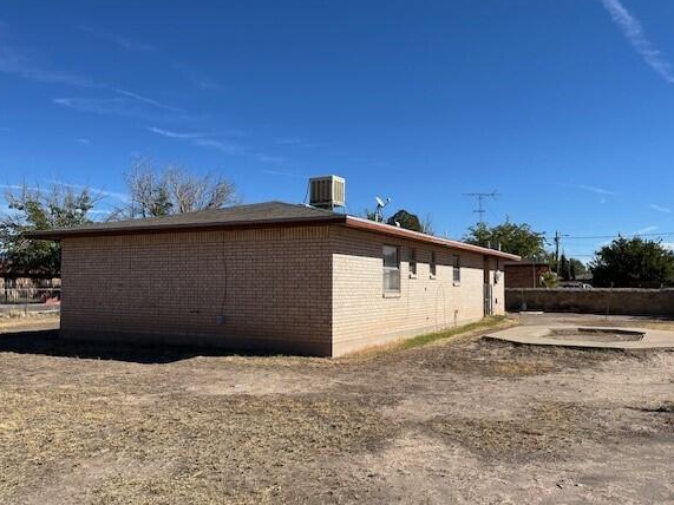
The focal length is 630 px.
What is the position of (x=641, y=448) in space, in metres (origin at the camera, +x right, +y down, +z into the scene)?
(2.80, 1.81, 5.82)

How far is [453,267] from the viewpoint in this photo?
66.8 ft

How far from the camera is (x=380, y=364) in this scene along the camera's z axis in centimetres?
1172

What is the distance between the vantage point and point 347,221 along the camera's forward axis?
1195cm

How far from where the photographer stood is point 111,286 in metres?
15.3

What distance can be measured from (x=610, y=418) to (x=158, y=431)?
4955 mm

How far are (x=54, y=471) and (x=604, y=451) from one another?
15.5ft

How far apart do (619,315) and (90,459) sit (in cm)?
2877

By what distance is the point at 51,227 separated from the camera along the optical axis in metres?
43.0

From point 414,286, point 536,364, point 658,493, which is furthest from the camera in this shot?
point 414,286

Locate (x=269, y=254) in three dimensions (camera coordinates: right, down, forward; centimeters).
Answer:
(-141, 4, 1323)

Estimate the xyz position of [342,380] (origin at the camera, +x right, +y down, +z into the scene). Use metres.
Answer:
(0.09, 1.98, 9.71)

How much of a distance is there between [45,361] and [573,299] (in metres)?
26.5

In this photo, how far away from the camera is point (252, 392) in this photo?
28.1ft

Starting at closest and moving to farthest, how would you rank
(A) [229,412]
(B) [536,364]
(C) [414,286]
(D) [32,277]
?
(A) [229,412], (B) [536,364], (C) [414,286], (D) [32,277]

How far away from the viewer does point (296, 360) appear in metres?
11.8

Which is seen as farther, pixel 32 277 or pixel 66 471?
pixel 32 277

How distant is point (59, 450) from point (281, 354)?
23.7 feet

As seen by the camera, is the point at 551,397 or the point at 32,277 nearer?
the point at 551,397

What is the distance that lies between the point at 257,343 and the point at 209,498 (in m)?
8.84

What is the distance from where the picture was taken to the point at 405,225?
54.8 meters

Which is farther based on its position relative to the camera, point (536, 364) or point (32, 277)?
point (32, 277)

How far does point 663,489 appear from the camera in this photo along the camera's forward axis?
467cm
